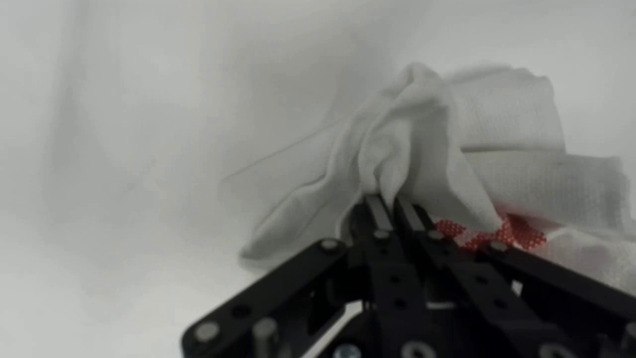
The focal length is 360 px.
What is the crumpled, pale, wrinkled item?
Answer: It is a piece of white cloth.
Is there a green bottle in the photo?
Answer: No, there is no green bottle in the photo.
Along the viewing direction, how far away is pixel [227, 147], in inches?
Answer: 6.8
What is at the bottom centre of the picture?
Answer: It is a black mechanical gripper.
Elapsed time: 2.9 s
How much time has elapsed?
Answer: 2.9 seconds
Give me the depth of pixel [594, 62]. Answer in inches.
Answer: 6.0
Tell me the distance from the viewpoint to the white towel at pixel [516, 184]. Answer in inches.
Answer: 6.0
